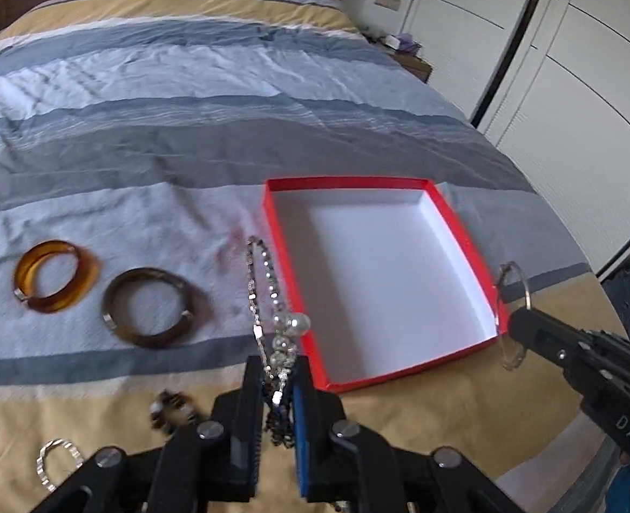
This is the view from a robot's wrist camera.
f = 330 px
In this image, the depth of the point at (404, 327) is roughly 0.298 metres.
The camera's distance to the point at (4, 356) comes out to 0.167 metres.
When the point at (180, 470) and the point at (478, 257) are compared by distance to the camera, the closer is the point at (180, 470).
